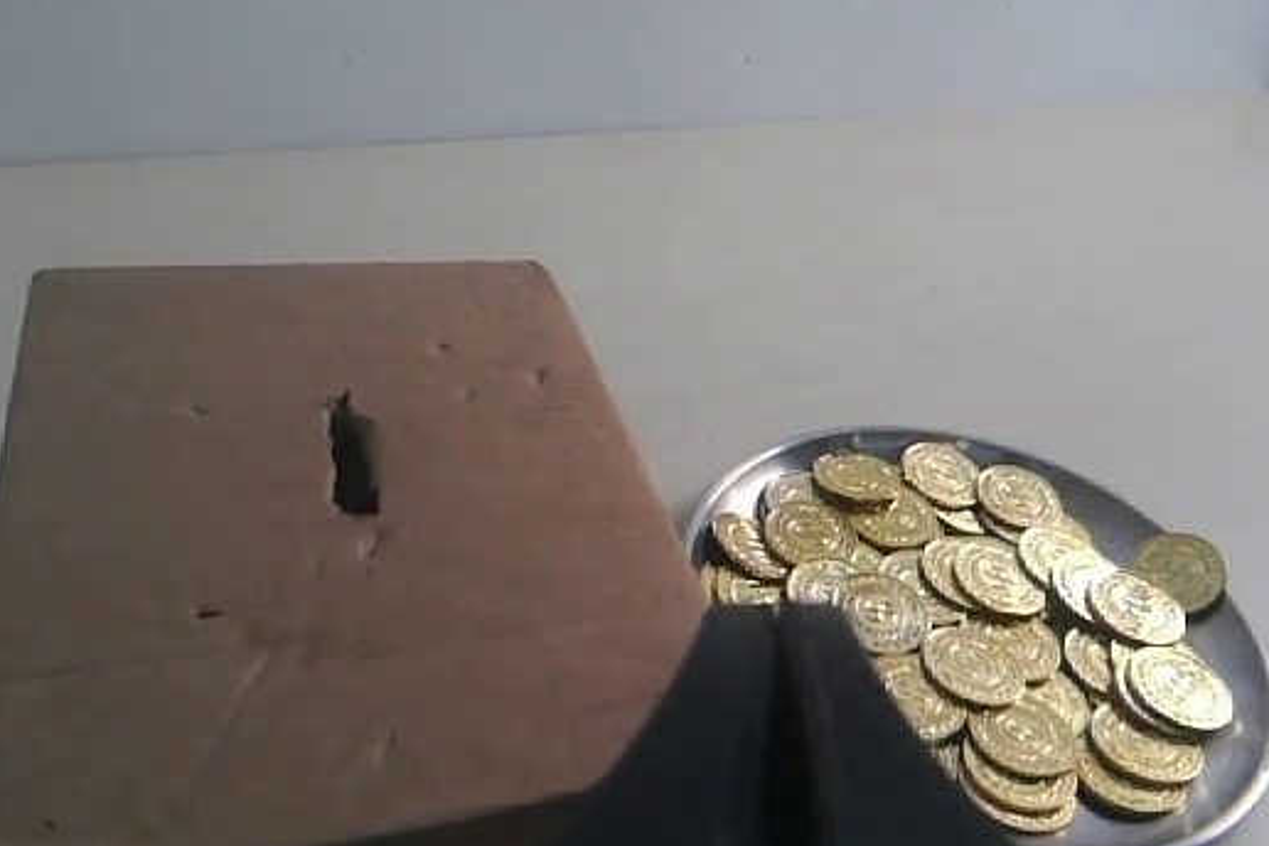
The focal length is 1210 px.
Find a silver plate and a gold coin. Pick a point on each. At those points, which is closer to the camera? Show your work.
Silver plate: at (1240, 756), depth ~ 38.2 cm
Gold coin: at (1181, 564), depth ~ 45.3 cm
Compare the depths: 38.2 < 45.3
Closer: silver plate
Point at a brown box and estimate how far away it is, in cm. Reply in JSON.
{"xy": [296, 719], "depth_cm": 20.9}
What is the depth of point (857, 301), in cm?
61.7
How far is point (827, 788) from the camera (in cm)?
8.2
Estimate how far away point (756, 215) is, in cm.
68.4
